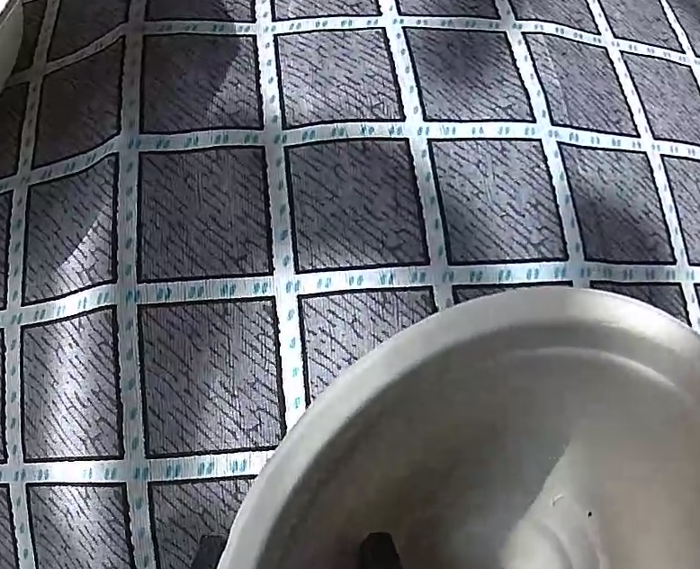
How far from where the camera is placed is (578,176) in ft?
0.650

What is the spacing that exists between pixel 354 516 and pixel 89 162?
160 millimetres

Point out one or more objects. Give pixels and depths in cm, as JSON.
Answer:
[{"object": "checked tablecloth", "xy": [217, 223], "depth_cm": 18.5}, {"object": "white paper bowl", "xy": [529, 485], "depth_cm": 12.8}]

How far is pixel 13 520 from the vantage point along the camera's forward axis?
15.3 centimetres

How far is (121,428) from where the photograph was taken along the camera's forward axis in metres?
0.165

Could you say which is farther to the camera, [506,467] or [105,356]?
[105,356]

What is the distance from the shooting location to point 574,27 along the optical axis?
221 millimetres

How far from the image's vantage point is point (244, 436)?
16.6cm

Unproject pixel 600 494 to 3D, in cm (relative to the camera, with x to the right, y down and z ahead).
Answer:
(6.6, 5.0, 12.4)

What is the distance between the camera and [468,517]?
0.418ft

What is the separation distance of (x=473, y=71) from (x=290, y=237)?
0.102 meters

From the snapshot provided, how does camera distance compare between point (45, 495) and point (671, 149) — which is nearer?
point (45, 495)

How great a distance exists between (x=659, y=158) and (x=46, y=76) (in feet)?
0.843

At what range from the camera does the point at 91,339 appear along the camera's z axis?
172 millimetres

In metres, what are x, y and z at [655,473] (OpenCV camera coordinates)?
(0.077, 0.042, 0.117)

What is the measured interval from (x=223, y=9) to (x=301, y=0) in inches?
1.28

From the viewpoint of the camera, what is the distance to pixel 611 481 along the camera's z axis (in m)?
0.123

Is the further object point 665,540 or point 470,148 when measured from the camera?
point 470,148
